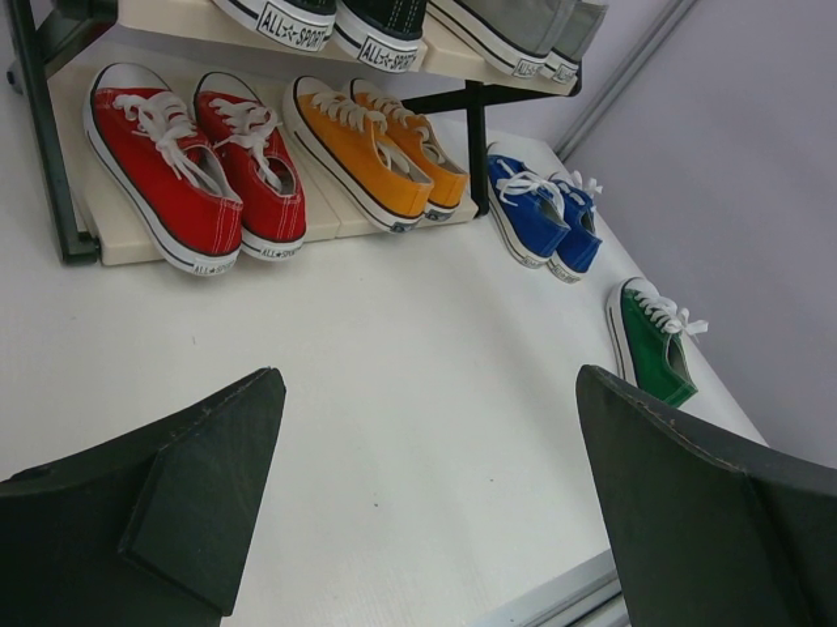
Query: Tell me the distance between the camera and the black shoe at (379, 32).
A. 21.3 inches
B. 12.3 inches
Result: B
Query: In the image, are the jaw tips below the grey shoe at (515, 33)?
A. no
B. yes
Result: B
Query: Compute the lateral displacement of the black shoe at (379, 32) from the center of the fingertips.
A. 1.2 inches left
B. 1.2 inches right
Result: A
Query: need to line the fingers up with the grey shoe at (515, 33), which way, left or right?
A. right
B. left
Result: A
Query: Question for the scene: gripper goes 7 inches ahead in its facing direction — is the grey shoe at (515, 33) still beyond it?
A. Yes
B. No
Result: A
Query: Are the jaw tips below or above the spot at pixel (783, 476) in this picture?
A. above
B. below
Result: A
